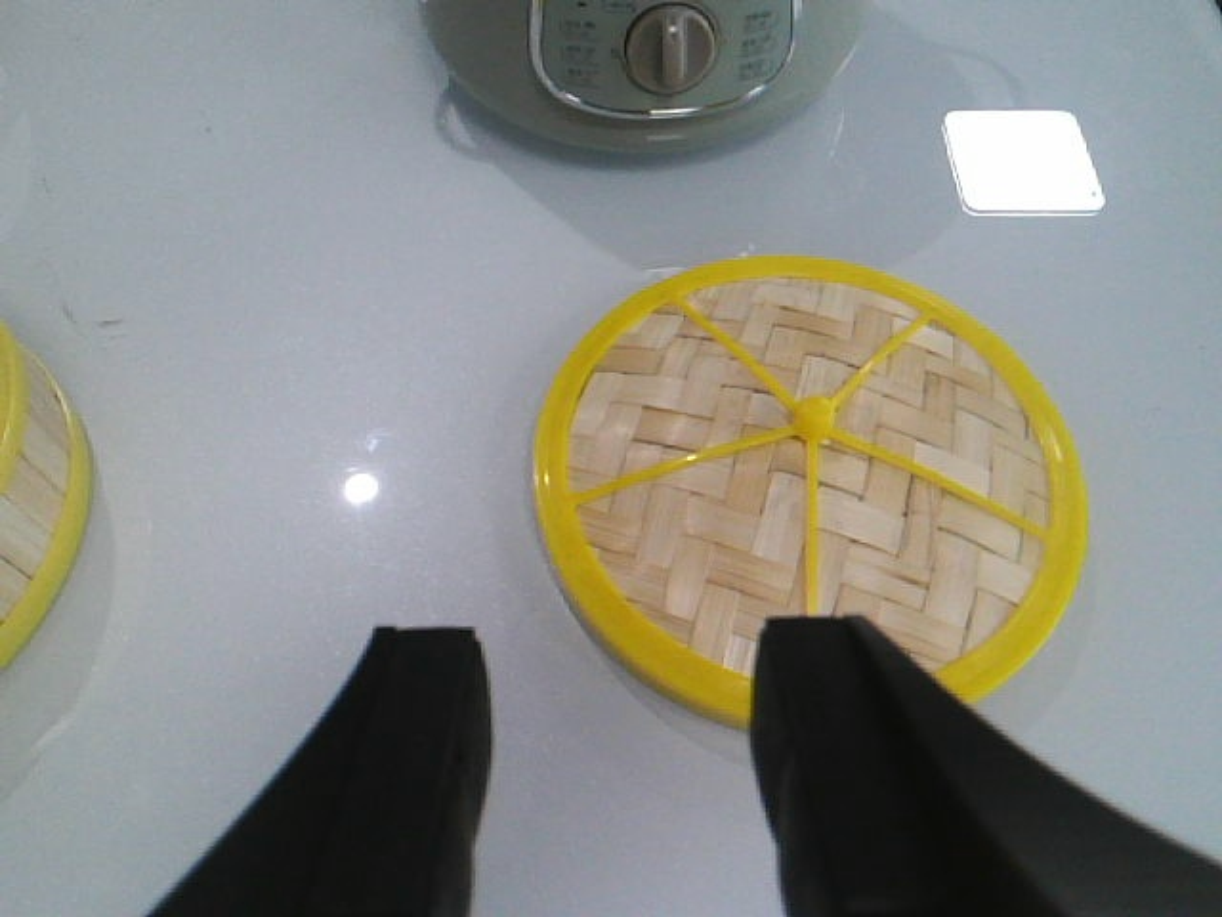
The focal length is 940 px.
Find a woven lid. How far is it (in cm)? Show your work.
Pixel: (783, 434)
Opposite edges: (538, 513), (1073, 455)
Size in pixels = sqrt((1073 - 538)**2 + (513 - 455)**2) = 538 px
Physical size ~ 21.9 cm
Distance = focal length * physical size / size in pixels = 940 * 21.9 / 538 = 38.3 cm
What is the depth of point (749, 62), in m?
0.435
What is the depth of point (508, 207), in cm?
48.9
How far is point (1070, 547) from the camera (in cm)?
36.3
